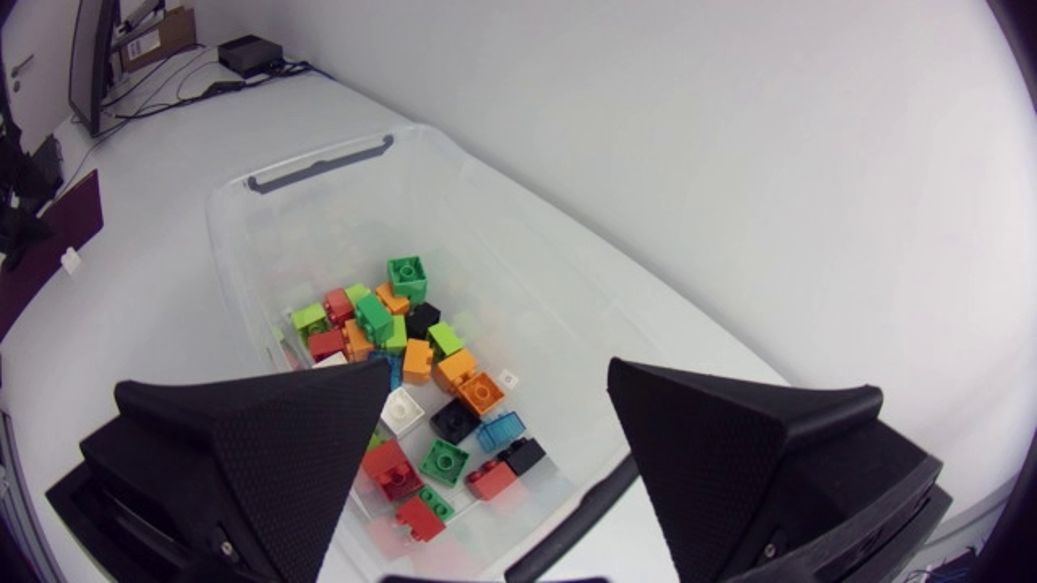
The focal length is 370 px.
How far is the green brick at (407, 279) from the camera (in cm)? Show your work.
Actual size ≈ 4.7 cm
Endpoints: (402, 258), (415, 305)
Size in the image = √((415 − 402)² + (305 − 258)²) = 49 px
Distance from the camera = focal length × actual size ÷ size in the image = 370 × 4.7 ÷ 49 = 35.5 cm
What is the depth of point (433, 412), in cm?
30.6
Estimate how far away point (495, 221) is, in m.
0.256
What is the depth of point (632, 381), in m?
0.088
